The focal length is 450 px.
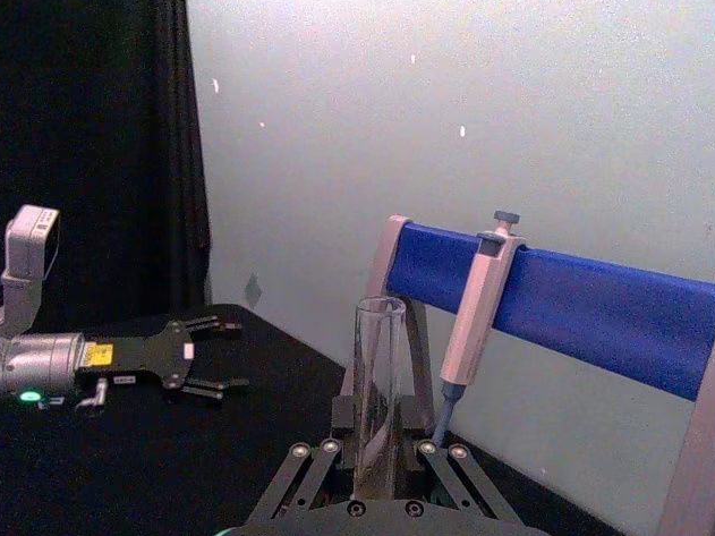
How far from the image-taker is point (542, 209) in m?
0.435

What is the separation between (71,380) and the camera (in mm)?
379

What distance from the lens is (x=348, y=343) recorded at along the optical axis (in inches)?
27.54

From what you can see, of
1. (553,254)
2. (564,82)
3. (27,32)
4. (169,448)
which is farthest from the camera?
(27,32)

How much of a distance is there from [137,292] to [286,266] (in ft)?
1.420

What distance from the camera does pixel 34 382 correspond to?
37.1 cm

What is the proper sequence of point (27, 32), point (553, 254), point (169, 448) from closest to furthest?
point (553, 254) < point (169, 448) < point (27, 32)

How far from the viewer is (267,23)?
2.427ft

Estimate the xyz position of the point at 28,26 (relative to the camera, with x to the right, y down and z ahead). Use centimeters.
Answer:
(-59.6, -43.8, 80.0)

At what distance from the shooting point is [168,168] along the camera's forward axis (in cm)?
97.6

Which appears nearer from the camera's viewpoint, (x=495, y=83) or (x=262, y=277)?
(x=495, y=83)

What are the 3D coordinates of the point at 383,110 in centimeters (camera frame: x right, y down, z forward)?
(3.4, -20.4, 57.6)

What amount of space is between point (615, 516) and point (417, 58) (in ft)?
1.711

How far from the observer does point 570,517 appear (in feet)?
1.393

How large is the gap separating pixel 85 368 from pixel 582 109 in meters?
0.495

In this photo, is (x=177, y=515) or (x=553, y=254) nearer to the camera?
(x=553, y=254)

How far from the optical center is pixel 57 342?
38.5 centimetres

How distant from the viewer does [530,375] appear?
467mm

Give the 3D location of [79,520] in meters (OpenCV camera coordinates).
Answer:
(-0.250, 0.228, 0.397)

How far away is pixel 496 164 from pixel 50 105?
0.848 meters

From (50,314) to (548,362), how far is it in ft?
3.099

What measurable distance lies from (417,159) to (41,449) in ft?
1.774
